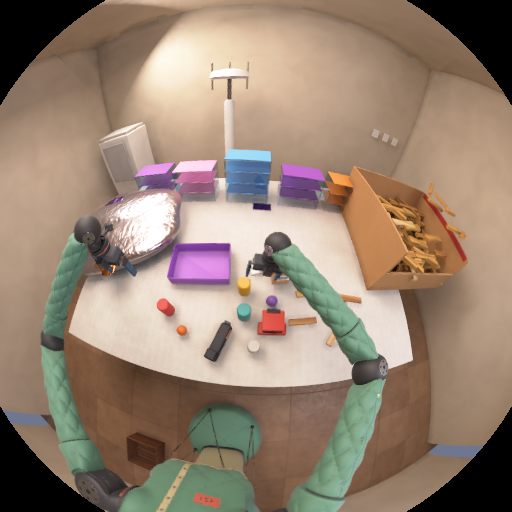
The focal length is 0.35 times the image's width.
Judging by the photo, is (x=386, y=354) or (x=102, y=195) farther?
(x=102, y=195)

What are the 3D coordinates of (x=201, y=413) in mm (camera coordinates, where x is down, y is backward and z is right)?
(1088, -856, -376)

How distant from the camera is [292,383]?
2.052ft

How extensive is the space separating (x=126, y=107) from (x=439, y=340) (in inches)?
194.55

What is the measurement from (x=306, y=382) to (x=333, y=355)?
0.182 meters

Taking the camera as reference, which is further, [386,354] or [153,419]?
[153,419]

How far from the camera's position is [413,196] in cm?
111.8

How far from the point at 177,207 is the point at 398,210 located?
1.584 metres

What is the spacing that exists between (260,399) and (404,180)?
323.7 cm

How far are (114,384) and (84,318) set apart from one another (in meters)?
0.902

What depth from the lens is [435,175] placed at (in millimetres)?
1243

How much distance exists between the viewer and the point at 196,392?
1.084 meters

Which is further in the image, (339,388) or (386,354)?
(339,388)

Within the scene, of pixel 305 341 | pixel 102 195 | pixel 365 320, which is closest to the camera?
pixel 305 341

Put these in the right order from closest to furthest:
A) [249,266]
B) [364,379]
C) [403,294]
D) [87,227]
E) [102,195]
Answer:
[87,227], [364,379], [249,266], [403,294], [102,195]

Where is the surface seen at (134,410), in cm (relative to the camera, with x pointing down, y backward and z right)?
(133.9, -87.0, -105.3)

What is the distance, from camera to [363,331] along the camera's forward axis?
406mm

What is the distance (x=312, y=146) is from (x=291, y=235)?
1714 mm

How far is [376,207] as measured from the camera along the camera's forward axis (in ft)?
2.719

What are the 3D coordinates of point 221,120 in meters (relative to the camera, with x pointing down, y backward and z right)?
(-1.711, -1.779, -0.436)

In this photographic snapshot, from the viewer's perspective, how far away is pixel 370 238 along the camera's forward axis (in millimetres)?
896

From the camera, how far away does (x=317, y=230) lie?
1.152 meters

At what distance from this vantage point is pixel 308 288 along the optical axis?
0.478 meters
